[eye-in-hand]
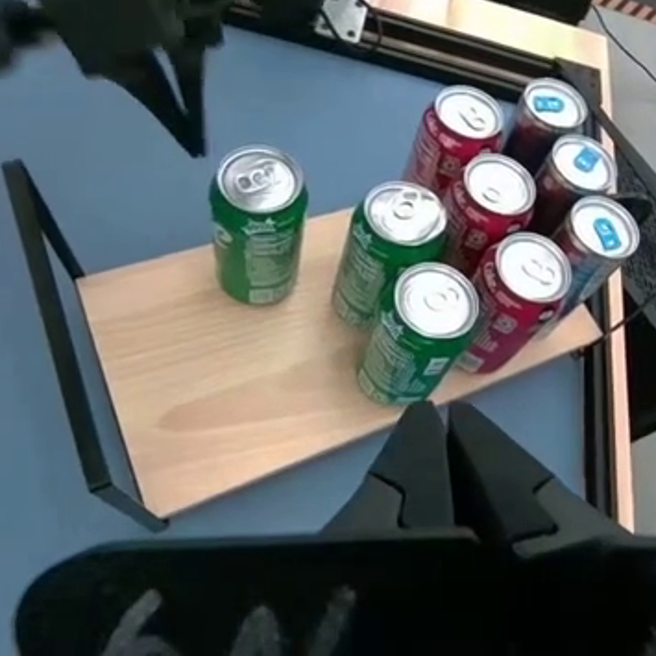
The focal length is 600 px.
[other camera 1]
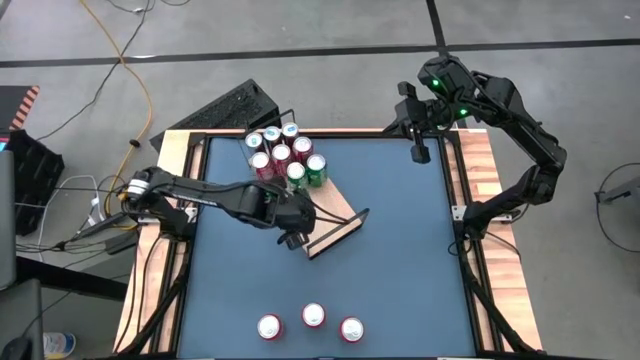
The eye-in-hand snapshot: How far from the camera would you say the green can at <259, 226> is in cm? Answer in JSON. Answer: {"answer_cm": 38.4}
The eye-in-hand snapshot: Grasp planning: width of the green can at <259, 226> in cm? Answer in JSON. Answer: {"answer_cm": 6.0}
